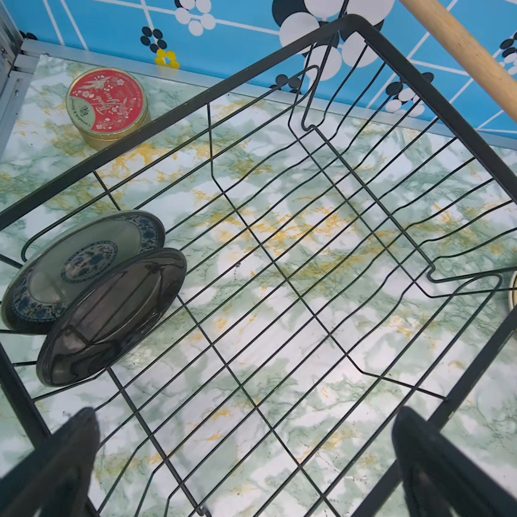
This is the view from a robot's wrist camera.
- Suppose a toy car drives from the round red-lidded tin at pixel (107, 104) straight to the photo's right side. Does it have to cross the middle of the photo? Format: JSON
- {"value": "yes"}
- If only the left half of the picture were kept, would the part of the teal-patterned plate at pixel (79, 270) be cropped out? Format: JSON
- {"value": "no"}
